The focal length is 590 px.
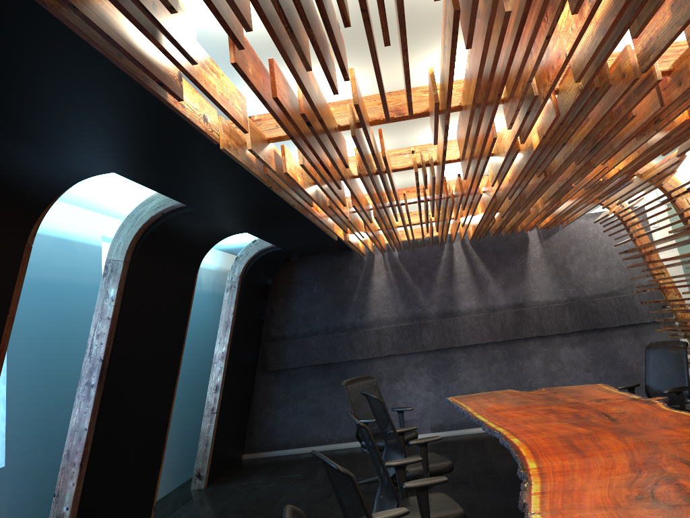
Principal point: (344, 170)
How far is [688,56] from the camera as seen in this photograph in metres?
3.44

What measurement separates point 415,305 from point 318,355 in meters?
1.79

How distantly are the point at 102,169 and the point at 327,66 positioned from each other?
211cm

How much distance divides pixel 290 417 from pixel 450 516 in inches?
243

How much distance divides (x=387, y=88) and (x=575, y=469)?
2.86 m

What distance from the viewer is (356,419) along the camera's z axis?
398 centimetres

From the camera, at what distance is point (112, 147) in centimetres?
354

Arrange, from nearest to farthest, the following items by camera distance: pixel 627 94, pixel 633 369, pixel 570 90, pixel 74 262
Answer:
pixel 570 90 → pixel 627 94 → pixel 74 262 → pixel 633 369

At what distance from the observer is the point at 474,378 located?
365 inches

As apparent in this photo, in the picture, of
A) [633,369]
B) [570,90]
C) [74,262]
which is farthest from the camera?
[633,369]

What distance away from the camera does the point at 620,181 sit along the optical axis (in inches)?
245

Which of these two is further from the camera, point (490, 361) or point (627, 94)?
point (490, 361)

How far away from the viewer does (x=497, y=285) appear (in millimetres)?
9559

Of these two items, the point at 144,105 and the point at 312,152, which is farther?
the point at 312,152

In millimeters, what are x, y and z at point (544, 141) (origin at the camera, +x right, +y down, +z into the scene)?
(1469, -213, 4359)

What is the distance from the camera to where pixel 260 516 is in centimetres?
629

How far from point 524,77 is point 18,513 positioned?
18.2ft

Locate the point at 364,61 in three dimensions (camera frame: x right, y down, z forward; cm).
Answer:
(13, -75, 407)

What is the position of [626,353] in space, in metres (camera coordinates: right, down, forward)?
(4.32, 2.80, 9.06)

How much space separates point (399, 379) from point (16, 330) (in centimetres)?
586

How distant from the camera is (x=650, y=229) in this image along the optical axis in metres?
9.44

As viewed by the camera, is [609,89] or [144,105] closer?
[144,105]

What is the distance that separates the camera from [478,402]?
263 inches
